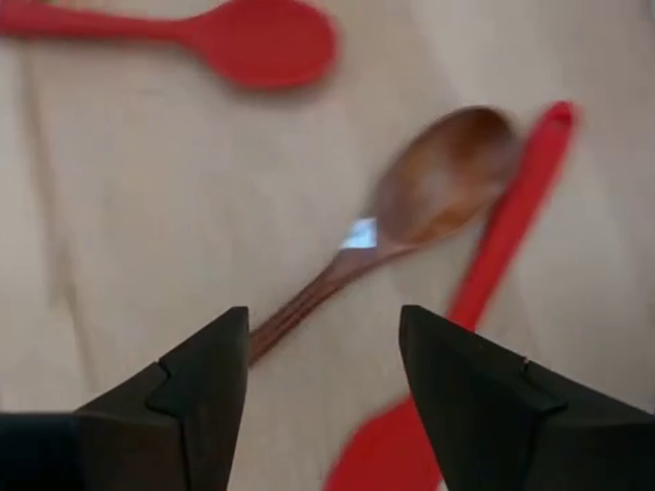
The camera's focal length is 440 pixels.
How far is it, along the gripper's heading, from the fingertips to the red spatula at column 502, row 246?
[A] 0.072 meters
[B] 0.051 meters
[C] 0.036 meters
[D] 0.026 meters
[A]
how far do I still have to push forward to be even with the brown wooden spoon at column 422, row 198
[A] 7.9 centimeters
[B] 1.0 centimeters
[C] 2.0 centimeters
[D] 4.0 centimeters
[A]
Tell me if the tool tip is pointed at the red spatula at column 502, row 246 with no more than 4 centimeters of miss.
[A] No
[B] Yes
[A]
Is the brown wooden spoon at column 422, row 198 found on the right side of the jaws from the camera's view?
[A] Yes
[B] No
[A]
